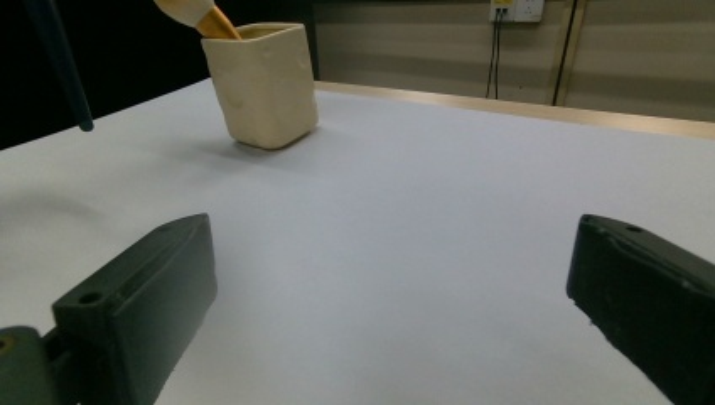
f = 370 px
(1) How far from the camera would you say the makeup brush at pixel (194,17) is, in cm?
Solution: 32.9 centimetres
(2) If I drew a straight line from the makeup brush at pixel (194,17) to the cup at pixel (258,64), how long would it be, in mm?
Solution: 75 millimetres
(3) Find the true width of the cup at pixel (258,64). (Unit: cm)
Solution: 9.6 centimetres
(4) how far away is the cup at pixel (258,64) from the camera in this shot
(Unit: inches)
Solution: 12.8 inches
